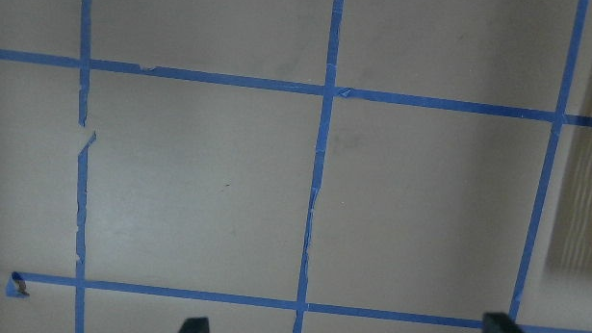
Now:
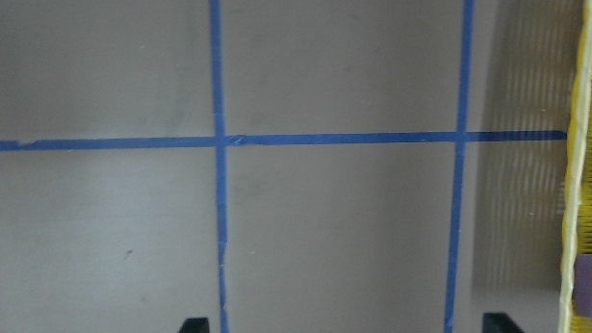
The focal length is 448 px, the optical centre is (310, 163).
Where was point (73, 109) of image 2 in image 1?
[198, 42]
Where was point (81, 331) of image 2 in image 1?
[168, 255]
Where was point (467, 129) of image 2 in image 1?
[566, 111]
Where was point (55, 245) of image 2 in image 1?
[159, 169]
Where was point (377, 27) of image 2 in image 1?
[496, 0]
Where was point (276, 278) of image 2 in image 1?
[359, 230]
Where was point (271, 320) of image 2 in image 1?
[348, 269]
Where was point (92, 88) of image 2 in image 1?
[219, 24]
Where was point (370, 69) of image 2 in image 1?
[482, 40]
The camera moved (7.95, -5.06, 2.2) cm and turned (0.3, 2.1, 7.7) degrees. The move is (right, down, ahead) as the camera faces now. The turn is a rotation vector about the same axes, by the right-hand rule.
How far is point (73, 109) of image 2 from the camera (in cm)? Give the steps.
Match in image 1: (198, 42)
Lens distortion: small
With the camera's turn undone = (198, 42) rotated by (-0.3, -2.1, -7.7) degrees = (165, 61)
Shift in x = 165 - 73 = 92 px
Pixels from centre = 165 - 310 = -145 px
Depth = (focal length · move right - pixels from centre · move ahead) / shift = (448 · 7.95 - (-145) · 2.2) / 92 = (3561.6 - (-319)) / 92 = 3880.6 / 92 = 42.2 cm
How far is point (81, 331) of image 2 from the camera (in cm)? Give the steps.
Match in image 1: (168, 255)
Lens distortion: small
With the camera's turn undone = (168, 255) rotated by (-0.3, -2.1, -7.7) degrees = (164, 278)
Shift in x = 164 - 81 = 83 px
Pixels from centre = 164 - 310 = -146 px
Depth = (focal length · move right - pixels from centre · move ahead) / shift = (448 · 7.95 - (-146) · 2.2) / 83 = (3561.6 - (-321.2)) / 83 = 3882.8 / 83 = 46.8 cm
